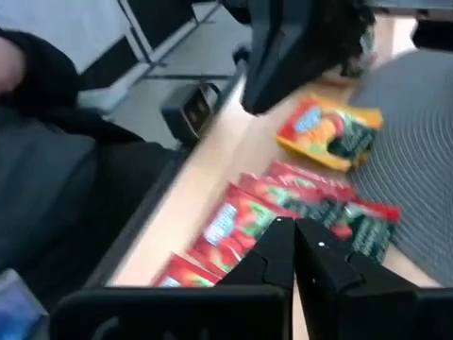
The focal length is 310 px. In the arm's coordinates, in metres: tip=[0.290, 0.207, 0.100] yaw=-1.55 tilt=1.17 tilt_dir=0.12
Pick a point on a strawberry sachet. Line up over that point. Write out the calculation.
Strawberry sachet: pixel (243, 216)
Spot straight below the gripper: (323, 332)
Gap right in the image: about -0.050 m
Gap up in the image: about 0.086 m
Image right, in the arm's axes = (cos(yaw), sin(yaw)) = (cos(-1.55), sin(-1.55)) = (0.021, -1.000)
Image up, in the arm's axes = (-sin(yaw), cos(yaw)) = (1.000, 0.021)
Move = gap right * image right + gap up * image up = -0.050 * (0.021, -1.000) + 0.086 * (1.000, 0.021) = (0.085, 0.052) m
Goal = tip + move = (0.290, 0.207) + (0.085, 0.052) = (0.375, 0.259) m
Distance to move = sqrt(0.085^2 + 0.052^2) = 0.100 m
Lined up already (within 0.02 m)? 0.100 >= 0.02, so no
